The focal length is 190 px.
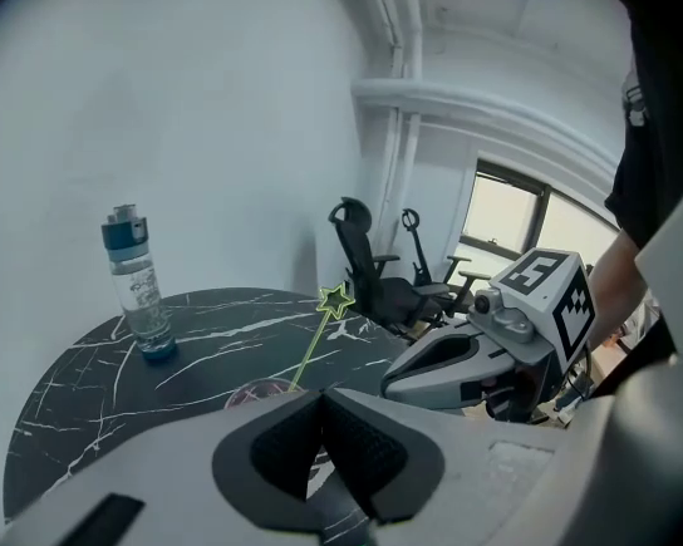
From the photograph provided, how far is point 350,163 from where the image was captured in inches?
63.99

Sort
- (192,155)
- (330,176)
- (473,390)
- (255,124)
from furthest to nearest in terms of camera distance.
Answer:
(330,176) > (255,124) > (192,155) > (473,390)

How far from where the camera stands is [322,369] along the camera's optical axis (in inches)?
12.11

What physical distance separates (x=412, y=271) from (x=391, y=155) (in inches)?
44.63

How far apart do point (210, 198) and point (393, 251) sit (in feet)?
5.39

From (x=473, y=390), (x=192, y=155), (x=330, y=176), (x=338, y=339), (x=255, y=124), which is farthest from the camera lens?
(x=330, y=176)

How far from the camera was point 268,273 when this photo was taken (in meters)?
1.01

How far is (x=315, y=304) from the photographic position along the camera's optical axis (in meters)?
0.52

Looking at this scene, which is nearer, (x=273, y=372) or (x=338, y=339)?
(x=273, y=372)

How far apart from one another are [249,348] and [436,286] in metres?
1.08

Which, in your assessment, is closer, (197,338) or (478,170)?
(197,338)

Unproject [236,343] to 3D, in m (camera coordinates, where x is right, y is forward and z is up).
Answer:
(-0.204, 0.321, -0.136)

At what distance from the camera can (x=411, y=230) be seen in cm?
149.2

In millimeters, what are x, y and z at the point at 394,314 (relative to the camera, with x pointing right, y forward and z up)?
(341, 1170, -258)

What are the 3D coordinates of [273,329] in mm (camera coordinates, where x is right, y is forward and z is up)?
(-148, 382, -122)

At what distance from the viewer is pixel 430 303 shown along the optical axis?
123.9cm

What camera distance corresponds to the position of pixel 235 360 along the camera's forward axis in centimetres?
28.1

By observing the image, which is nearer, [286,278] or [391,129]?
[286,278]

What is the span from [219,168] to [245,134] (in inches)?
7.75

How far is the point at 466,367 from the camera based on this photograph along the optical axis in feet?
0.40

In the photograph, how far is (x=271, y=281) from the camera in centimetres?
105.6

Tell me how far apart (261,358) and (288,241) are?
90.0 cm

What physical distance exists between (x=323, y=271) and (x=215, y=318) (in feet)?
4.30
